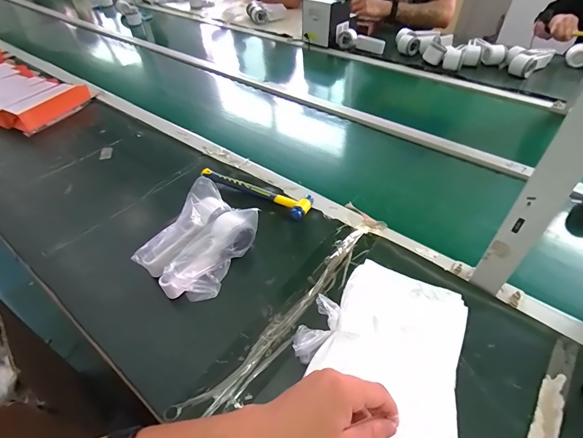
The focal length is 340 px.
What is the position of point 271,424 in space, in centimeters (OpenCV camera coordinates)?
(-1.7, 17.1, 28.0)

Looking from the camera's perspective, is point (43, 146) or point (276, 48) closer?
point (43, 146)

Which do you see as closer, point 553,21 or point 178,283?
point 178,283

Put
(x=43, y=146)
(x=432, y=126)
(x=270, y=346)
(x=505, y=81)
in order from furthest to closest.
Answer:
(x=432, y=126)
(x=505, y=81)
(x=43, y=146)
(x=270, y=346)

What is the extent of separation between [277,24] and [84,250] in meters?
1.350

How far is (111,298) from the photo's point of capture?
0.595 metres

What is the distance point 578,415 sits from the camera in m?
0.397

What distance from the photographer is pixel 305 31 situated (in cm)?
122.1

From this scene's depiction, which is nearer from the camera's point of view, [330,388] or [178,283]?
[330,388]

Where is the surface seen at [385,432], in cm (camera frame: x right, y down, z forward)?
(8.4, 19.2, 30.2)

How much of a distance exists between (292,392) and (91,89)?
1038 mm

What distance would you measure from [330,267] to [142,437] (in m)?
0.336

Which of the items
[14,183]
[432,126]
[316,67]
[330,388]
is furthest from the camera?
[432,126]

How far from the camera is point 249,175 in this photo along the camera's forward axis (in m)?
0.725

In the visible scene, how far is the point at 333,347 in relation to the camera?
0.411 metres

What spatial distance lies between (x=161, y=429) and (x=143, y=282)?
0.346 metres

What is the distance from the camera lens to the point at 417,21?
4.338 feet

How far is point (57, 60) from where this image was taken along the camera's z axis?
1.441m

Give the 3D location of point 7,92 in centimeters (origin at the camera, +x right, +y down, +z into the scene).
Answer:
(-80.0, -35.5, 94.6)

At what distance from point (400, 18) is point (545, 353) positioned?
130.0 centimetres

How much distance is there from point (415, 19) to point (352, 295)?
1.304 meters

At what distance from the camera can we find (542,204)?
14.92 inches

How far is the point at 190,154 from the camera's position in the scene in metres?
0.792
